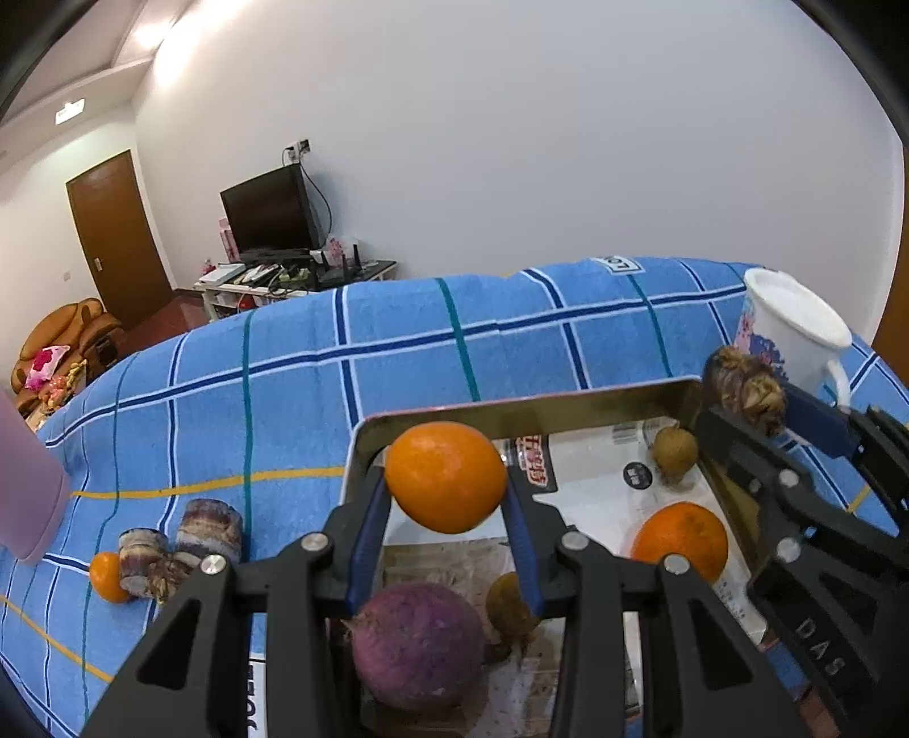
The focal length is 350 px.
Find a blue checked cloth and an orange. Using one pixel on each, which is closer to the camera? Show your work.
Blue checked cloth: pixel (244, 411), depth ≈ 21.6 cm
Orange: pixel (443, 470), depth ≈ 9.9 cm
Comparison: 9.9 < 21.6
Answer: orange
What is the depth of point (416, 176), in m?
1.162
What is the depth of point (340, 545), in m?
0.074
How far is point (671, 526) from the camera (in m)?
0.114
